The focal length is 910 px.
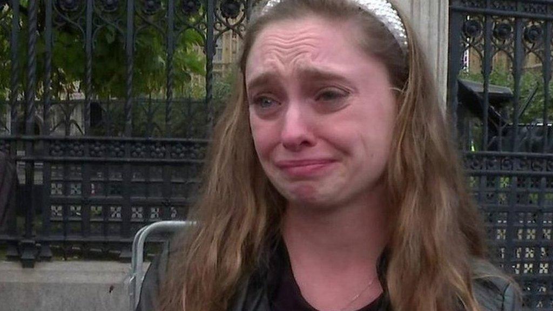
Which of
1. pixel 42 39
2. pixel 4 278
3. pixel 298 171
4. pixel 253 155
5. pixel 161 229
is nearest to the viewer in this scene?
pixel 298 171

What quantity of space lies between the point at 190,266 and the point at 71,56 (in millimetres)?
4658

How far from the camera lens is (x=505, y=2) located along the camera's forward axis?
238 inches

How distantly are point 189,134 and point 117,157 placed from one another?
1.47ft

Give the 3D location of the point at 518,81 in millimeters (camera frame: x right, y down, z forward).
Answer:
(1612, -492, 6098)

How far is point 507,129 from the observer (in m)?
6.34

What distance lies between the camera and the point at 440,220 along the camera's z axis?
1755 mm

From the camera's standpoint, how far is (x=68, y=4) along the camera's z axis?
17.6 ft

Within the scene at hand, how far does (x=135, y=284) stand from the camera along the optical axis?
11.6 feet

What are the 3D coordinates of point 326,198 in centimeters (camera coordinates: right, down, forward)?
(9, 8, 162)

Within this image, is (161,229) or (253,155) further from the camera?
(161,229)

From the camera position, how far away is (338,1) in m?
1.68

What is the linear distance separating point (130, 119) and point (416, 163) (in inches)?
154

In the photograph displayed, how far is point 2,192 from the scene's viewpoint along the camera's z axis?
507 cm

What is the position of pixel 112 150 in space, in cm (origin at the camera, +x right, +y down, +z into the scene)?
(-97, -3, 539)

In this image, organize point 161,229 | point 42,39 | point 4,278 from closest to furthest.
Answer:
point 161,229 < point 4,278 < point 42,39

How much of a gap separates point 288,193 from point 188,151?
3845 mm

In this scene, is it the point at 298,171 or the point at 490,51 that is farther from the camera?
the point at 490,51

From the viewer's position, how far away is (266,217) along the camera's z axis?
72.8 inches

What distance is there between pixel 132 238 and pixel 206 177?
344 cm

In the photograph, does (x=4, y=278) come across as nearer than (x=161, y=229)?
No

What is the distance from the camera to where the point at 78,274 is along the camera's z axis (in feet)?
17.3

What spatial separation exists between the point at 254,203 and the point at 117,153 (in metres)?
3.64
